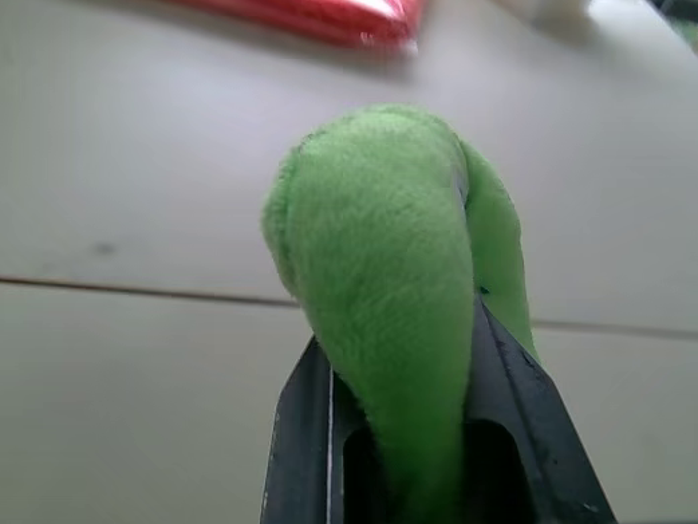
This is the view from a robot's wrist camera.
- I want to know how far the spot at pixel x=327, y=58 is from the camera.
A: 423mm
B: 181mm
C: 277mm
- C
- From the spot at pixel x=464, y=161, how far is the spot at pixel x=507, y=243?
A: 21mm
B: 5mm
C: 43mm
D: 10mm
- A
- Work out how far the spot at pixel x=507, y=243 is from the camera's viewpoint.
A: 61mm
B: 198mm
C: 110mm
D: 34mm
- C
